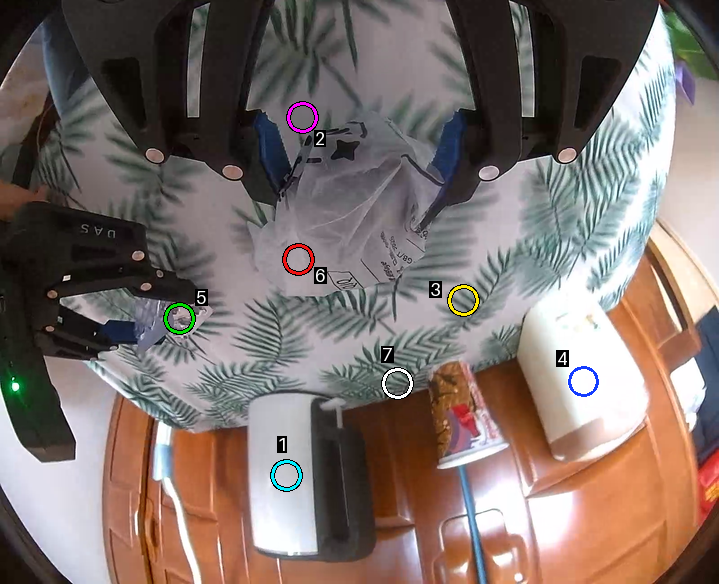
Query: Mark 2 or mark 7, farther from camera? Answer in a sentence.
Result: Mark 7 is more distant.
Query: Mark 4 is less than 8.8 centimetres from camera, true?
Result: nope
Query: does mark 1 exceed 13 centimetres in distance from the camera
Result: yep
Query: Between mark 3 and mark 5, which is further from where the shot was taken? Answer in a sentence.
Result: Mark 3 is more distant.
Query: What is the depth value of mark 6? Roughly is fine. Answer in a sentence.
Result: Its depth is about 10 centimetres.
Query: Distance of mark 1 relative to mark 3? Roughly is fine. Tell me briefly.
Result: Looks like 28 centimetres.
